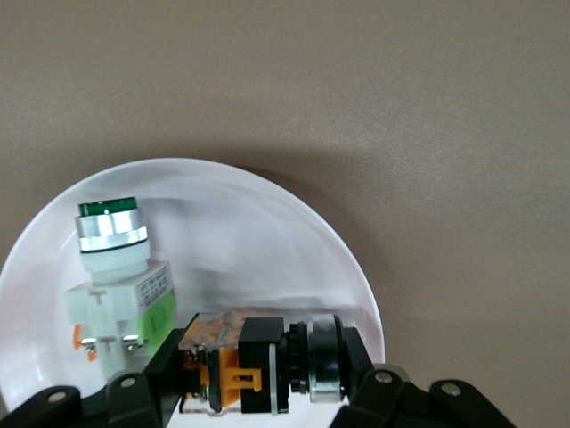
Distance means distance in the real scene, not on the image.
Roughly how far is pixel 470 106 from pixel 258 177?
0.102 m

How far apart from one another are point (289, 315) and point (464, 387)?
8.8 centimetres

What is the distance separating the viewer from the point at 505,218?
163 mm

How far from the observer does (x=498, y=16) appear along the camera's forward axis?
15.1cm

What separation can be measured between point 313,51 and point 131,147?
3.86 inches

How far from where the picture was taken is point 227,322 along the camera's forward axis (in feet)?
0.495

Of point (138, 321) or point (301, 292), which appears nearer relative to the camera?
point (138, 321)

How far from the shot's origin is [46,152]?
0.169 meters

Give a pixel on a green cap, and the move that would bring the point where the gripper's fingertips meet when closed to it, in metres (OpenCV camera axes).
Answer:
(108,207), offset (-0.064, -0.063, -0.019)

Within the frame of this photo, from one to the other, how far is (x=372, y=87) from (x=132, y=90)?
0.113 m

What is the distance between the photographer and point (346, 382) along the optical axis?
0.136 meters

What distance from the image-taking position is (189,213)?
0.167m

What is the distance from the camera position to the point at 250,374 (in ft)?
0.427

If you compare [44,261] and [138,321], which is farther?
[44,261]

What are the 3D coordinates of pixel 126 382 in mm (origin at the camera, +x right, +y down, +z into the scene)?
(-51, 53, 109)

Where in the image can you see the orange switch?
[258,366]

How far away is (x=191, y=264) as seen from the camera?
172 mm

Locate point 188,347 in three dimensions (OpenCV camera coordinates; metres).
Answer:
(-0.039, 0.052, 0.134)
